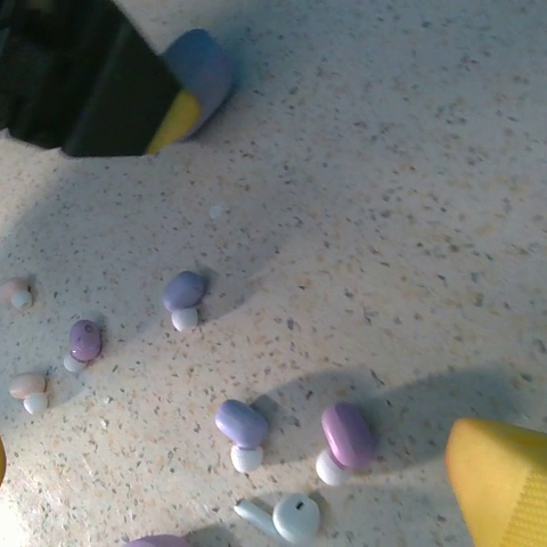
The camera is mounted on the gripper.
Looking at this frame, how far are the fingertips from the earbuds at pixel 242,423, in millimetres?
79
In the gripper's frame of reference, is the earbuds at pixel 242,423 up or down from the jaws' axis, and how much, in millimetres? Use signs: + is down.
52
